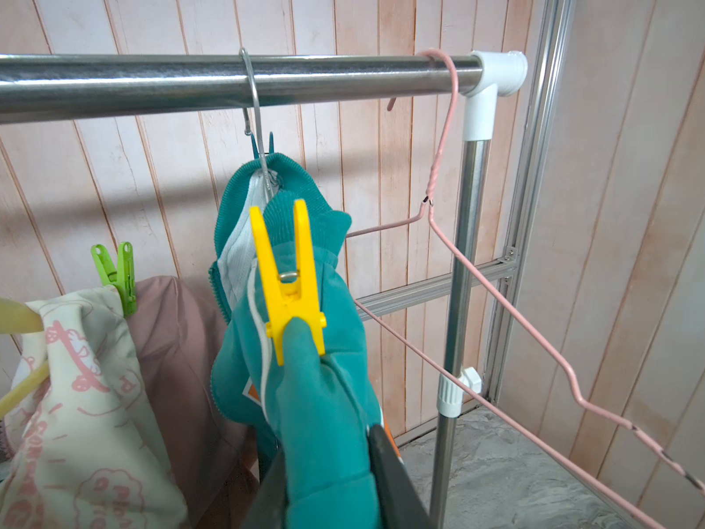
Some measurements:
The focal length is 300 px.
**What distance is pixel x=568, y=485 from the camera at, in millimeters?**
633 mm

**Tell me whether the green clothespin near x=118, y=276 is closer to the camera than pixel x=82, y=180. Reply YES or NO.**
YES

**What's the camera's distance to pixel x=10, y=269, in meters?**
0.341 m

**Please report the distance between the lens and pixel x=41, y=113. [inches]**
4.5 in

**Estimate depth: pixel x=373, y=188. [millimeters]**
545 mm

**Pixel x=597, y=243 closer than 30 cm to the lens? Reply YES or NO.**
NO

